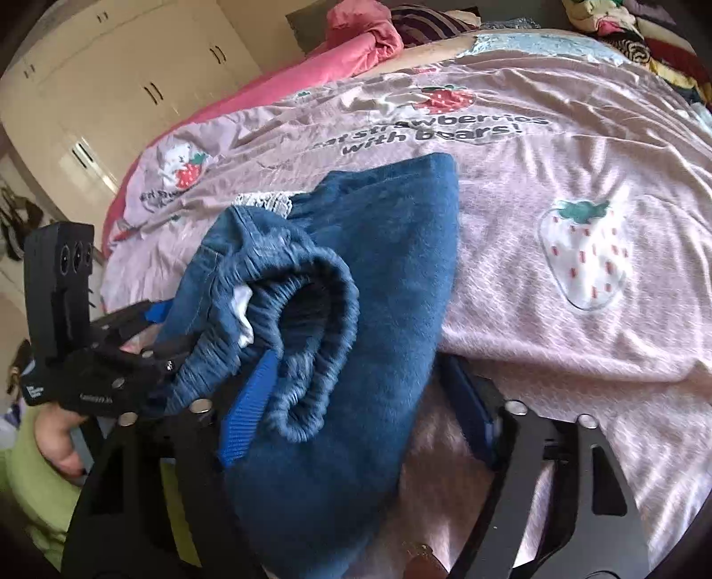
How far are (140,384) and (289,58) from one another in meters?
2.901

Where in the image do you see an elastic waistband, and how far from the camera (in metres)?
(312, 321), 0.118 metres

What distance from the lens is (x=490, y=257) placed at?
0.122 metres

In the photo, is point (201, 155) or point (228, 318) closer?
point (228, 318)

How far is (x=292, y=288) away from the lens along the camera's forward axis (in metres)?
0.120

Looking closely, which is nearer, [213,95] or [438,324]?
[438,324]

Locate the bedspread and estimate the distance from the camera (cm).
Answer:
(579,201), 11.8 cm

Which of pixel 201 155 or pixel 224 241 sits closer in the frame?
pixel 224 241

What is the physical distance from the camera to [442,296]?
11.0 cm

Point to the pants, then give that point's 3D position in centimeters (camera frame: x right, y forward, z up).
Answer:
(365, 276), at (0.5, 12.5, 0.3)

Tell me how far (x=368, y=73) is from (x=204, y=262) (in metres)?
0.869

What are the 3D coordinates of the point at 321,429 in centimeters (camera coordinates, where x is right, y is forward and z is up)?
(-1.4, 10.2, -6.0)

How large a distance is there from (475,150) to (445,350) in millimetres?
169

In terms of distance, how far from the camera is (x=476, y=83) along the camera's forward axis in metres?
0.272

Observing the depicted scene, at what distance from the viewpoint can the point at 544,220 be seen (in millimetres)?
120

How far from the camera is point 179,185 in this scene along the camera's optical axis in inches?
20.23

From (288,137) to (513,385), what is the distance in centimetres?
43.1

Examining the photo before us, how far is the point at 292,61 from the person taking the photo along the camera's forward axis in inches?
76.16

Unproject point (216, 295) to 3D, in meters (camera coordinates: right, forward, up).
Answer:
(-0.062, 0.111, -0.005)

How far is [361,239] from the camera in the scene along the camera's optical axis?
0.136m
